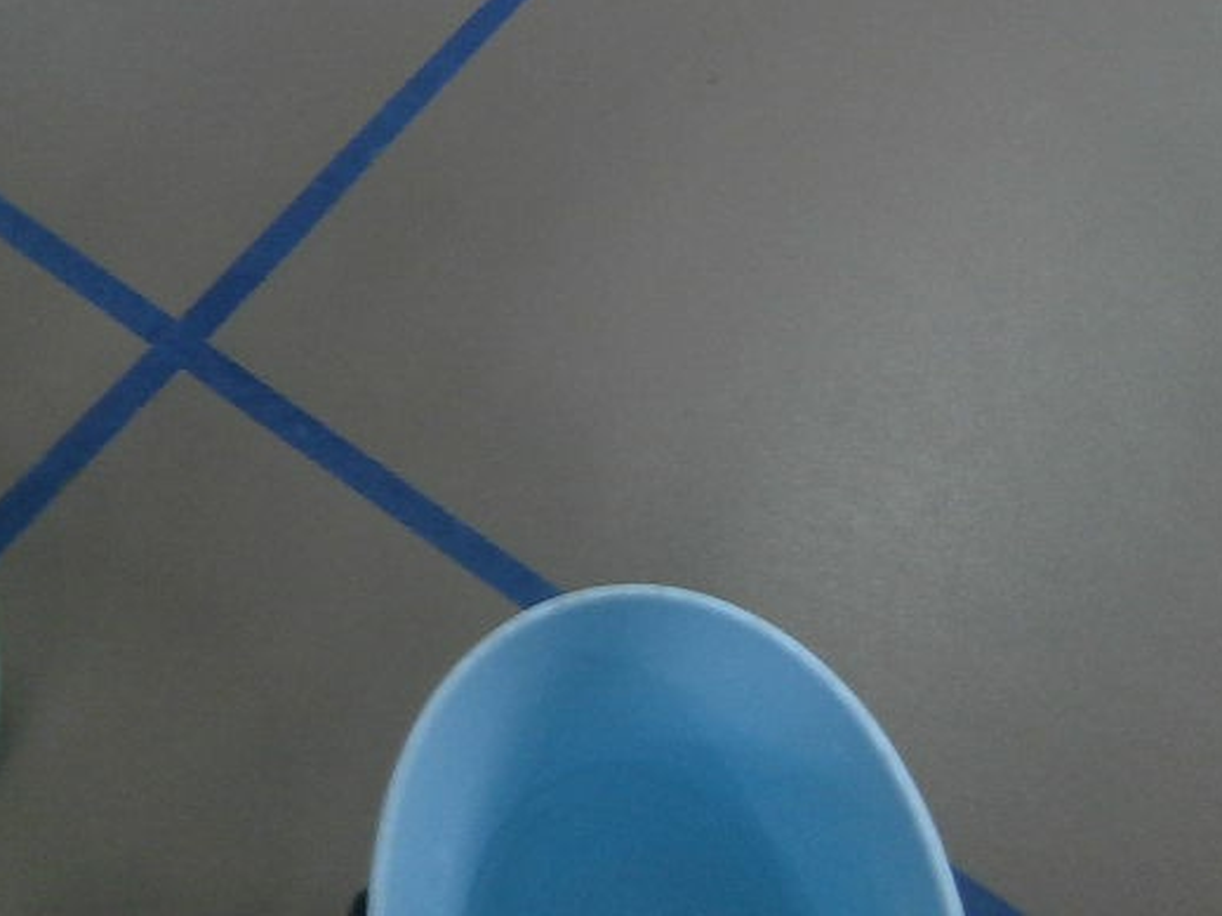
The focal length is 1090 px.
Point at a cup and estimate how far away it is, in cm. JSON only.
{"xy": [721, 728], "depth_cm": 15.7}
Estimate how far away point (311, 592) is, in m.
0.274
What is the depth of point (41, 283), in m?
0.297
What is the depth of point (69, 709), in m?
0.252
